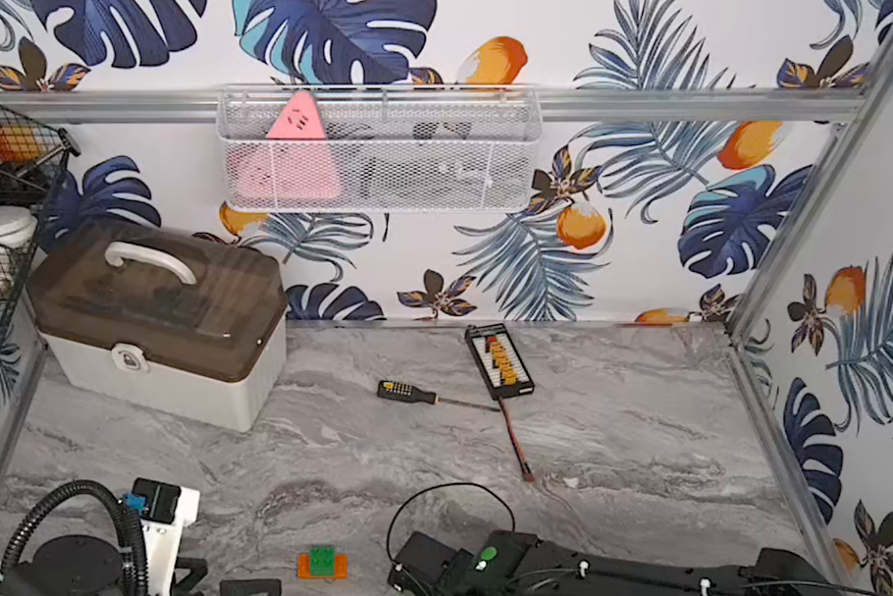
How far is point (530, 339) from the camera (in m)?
1.221
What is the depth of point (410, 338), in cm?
122.1
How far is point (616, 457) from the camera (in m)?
1.073
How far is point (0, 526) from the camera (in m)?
0.997
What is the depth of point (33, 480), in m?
1.043
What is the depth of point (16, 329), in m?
1.193
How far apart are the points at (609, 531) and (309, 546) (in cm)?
40.6
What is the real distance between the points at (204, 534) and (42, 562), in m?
0.518
